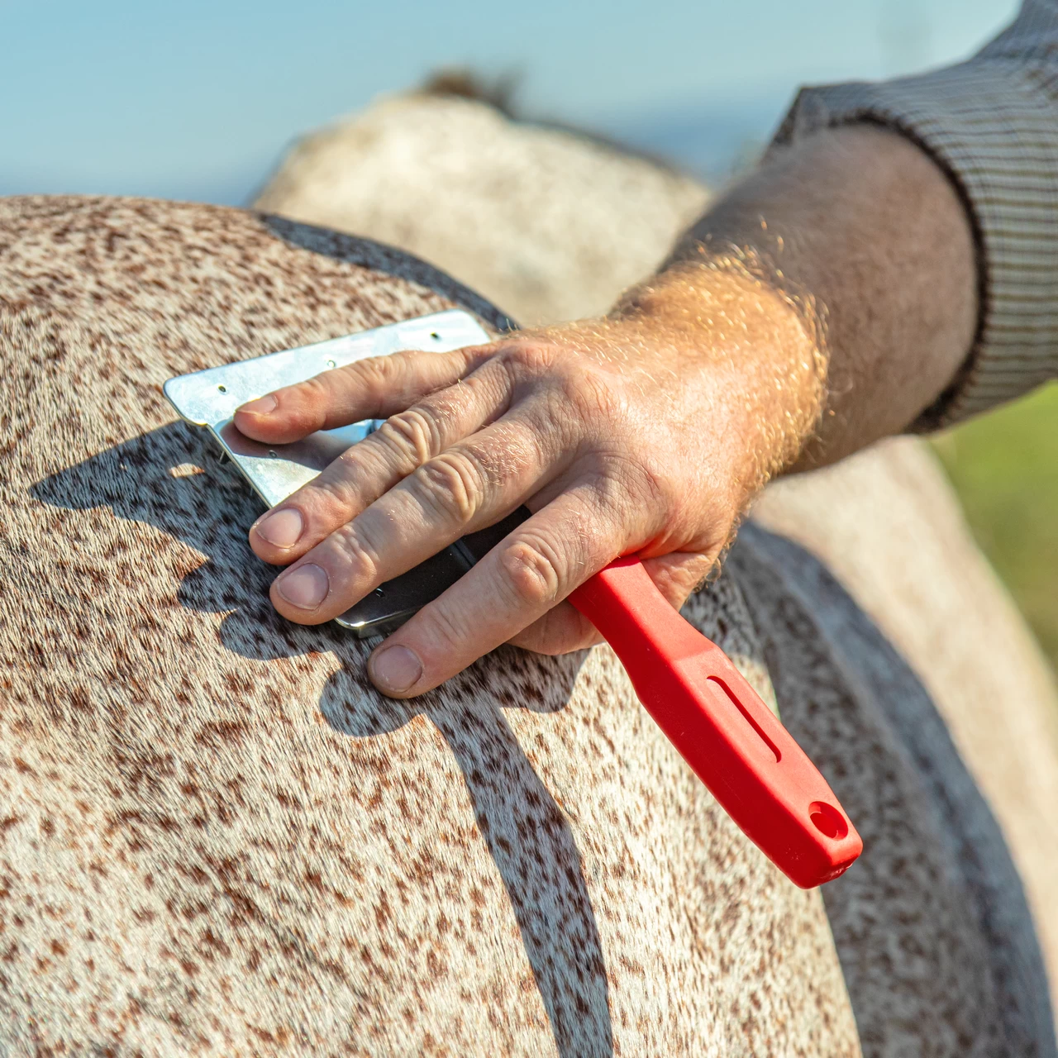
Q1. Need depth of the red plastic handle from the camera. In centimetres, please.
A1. 52.8

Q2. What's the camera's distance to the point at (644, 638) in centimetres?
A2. 55.2

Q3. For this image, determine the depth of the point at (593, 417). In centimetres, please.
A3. 58.4

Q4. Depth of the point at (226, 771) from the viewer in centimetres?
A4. 52.3

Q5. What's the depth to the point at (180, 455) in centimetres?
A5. 57.1

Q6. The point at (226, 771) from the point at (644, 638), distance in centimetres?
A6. 13.9

